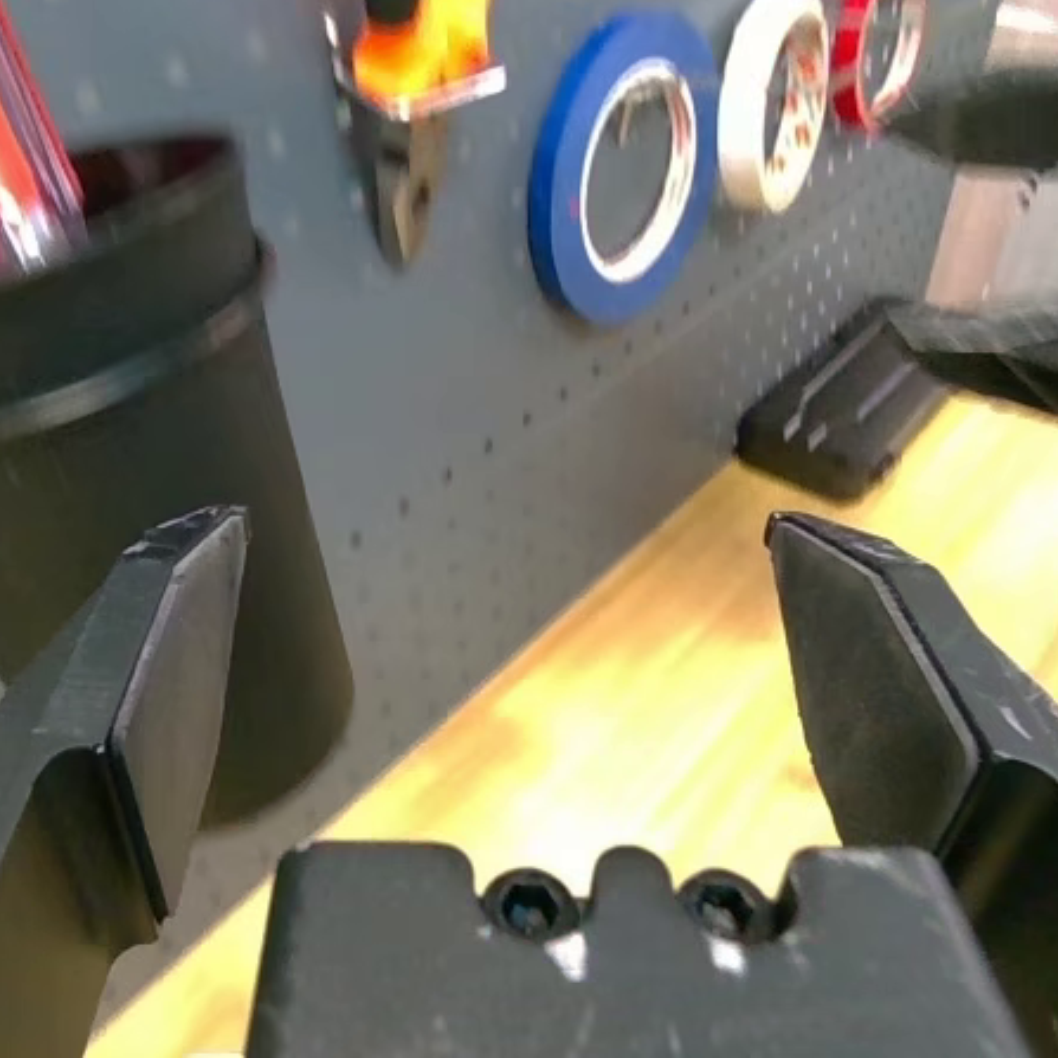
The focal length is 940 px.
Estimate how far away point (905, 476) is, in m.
0.552
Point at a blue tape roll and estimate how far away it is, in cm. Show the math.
Pixel: (640, 39)
Endpoints: (601, 323), (646, 9)
Span in the image = sqrt((646 - 601)^2 + (323 - 9)^2) = 317 px
Actual span: about 11.6 cm
Depth = focal length * actual span / span in the image = 940 * 11.6 / 317 = 34.4 cm
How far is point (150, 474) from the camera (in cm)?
13.9
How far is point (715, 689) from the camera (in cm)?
44.3
